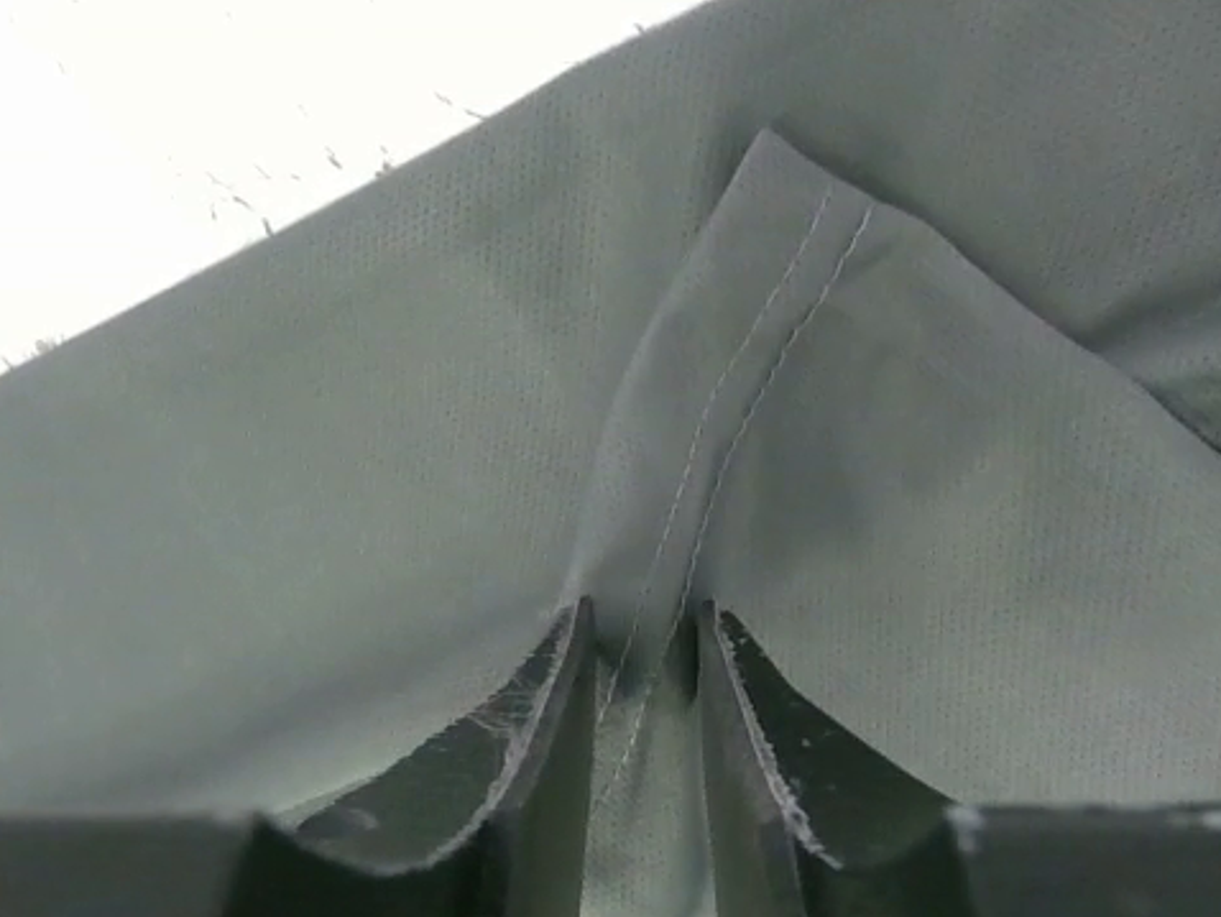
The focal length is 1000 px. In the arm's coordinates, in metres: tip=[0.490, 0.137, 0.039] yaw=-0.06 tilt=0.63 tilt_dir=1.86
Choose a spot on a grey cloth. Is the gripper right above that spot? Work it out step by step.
Grey cloth: pixel (1046, 389)
Where the gripper would land: (675, 584)
Error right in the picture ≈ 0.056 m
Error up in the picture ≈ 0.034 m
Picture right, in the arm's axes = (cos(yaw), sin(yaw)) = (cos(-0.06), sin(-0.06)) = (0.998, -0.060)
Picture up, in the arm's axes = (-sin(yaw), cos(yaw)) = (0.060, 0.998)
Move = error right × picture right + error up × picture up = 0.056 × (0.998, -0.060) + 0.034 × (0.060, 0.998) = (0.058, 0.031) m
Goal = tip + move = (0.490, 0.137) + (0.058, 0.031) = (0.548, 0.168) m
Distance to move = √(0.058² + 0.031²) = 0.066 m
Lined up (within 0.02 m)? 0.066 ≥ 0.02, so no
